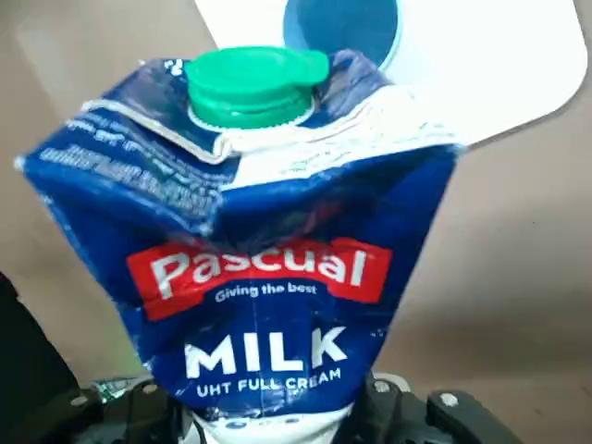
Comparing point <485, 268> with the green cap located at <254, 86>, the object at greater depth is point <485, 268>.
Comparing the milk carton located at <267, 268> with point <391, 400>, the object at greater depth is point <391, 400>.
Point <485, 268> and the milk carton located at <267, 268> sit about 33.8 cm from each other.
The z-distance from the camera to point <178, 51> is 36.9 cm.
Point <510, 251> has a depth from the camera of 34.0 cm.
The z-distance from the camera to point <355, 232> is 7.4 cm.
